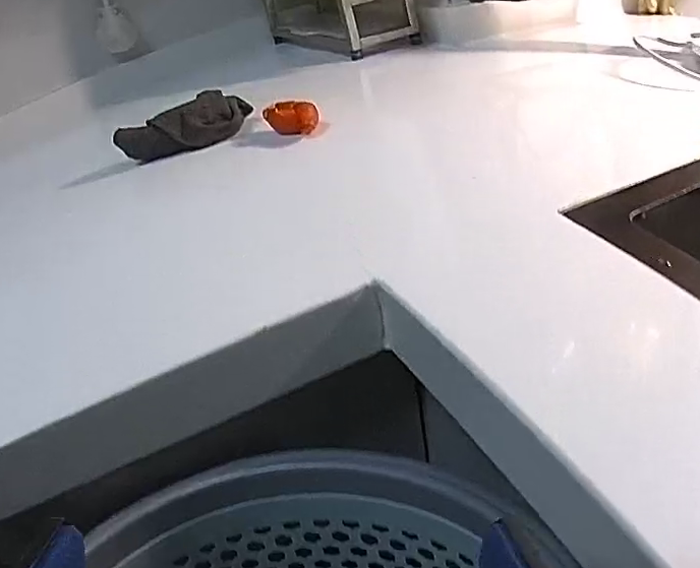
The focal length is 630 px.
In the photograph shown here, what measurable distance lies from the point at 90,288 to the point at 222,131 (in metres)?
0.188

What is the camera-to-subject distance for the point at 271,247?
30.2cm

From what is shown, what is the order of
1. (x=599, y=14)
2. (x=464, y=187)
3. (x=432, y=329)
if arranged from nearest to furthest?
(x=432, y=329) → (x=464, y=187) → (x=599, y=14)

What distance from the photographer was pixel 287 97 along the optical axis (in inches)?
20.83

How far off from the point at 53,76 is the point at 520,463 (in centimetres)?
70.2

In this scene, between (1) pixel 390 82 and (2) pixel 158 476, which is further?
(1) pixel 390 82

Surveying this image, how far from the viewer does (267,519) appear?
0.913 ft

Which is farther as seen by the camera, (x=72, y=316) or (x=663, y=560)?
(x=72, y=316)

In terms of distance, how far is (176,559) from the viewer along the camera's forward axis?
10.76 inches

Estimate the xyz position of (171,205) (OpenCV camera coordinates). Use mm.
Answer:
(-108, -50, 372)

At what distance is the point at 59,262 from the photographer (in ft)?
1.123

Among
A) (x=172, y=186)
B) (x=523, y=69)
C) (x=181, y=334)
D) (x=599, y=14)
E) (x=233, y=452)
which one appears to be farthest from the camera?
(x=599, y=14)

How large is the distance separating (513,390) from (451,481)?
0.067m

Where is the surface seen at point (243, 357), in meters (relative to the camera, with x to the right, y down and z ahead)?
(-0.043, 0.029, 0.248)

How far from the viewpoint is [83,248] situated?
0.350 metres

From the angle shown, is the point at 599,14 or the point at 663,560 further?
the point at 599,14

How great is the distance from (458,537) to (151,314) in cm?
16.7

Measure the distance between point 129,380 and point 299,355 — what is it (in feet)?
0.233

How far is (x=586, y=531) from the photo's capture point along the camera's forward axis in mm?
167

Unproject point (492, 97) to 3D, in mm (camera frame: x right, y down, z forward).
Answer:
(105, -138, 437)

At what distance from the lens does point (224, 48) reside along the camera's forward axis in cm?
74.9

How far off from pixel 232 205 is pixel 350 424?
0.467ft

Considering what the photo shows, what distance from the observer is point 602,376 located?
19.2 cm
